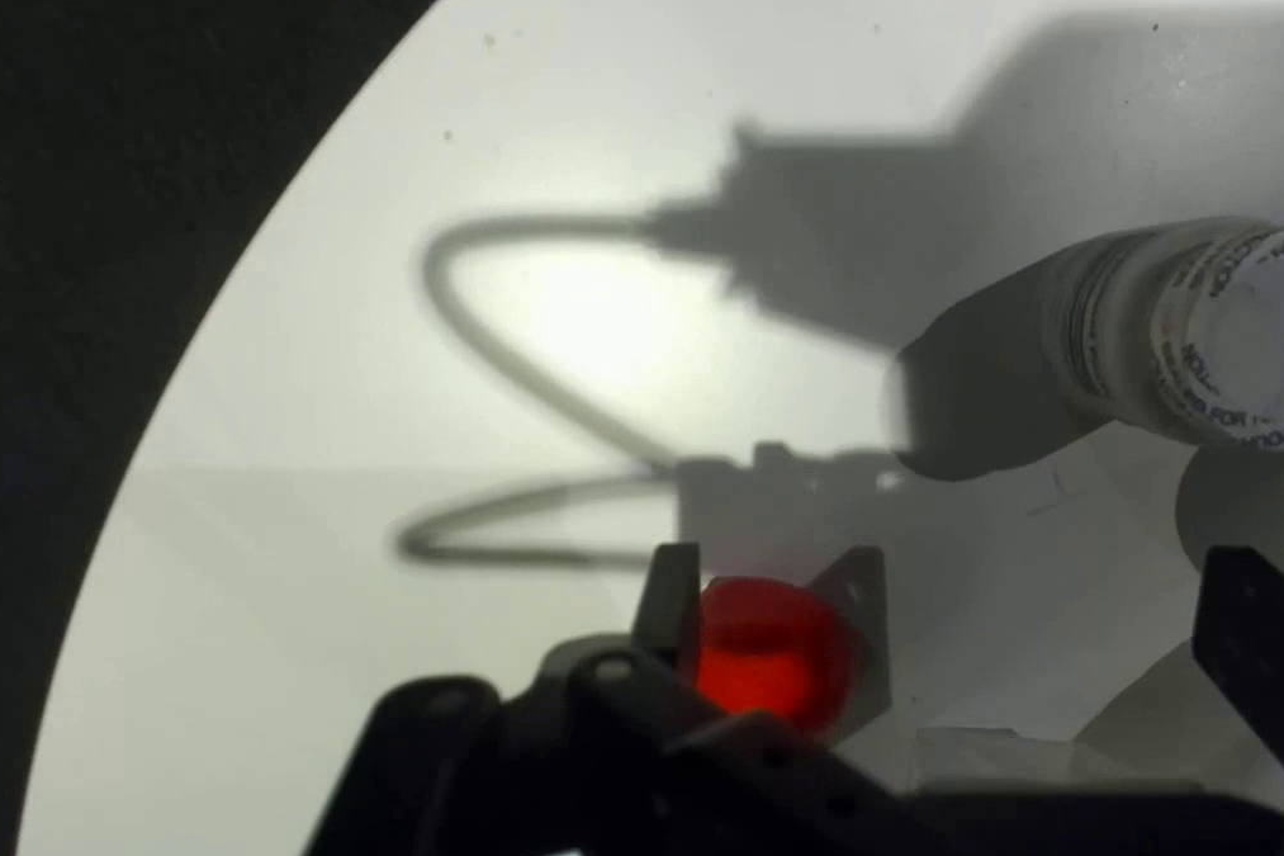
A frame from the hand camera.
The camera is 24.7 centimetres above the table.
